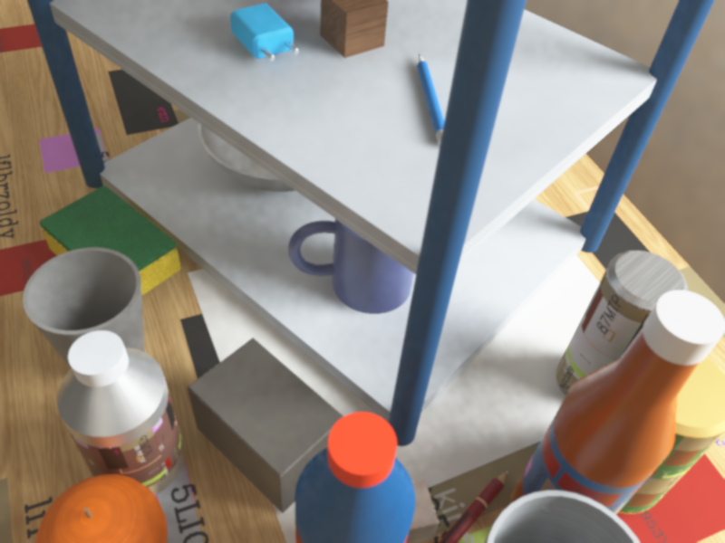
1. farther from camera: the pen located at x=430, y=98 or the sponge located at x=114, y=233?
the sponge
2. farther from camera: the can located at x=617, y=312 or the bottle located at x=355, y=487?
the can
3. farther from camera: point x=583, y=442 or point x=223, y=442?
point x=223, y=442
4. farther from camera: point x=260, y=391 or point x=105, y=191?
point x=105, y=191
